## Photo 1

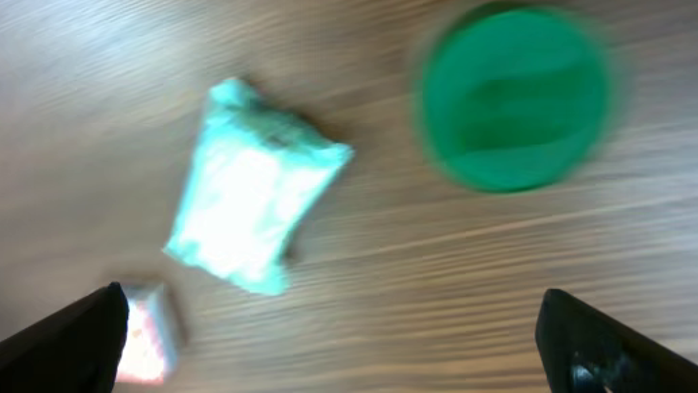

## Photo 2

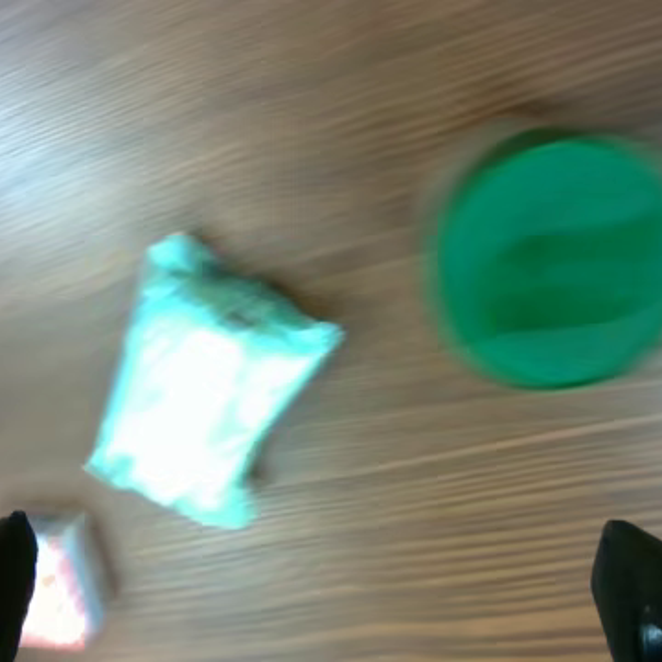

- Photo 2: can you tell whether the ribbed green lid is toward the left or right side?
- Right.
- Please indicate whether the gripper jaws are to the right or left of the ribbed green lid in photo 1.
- Left.
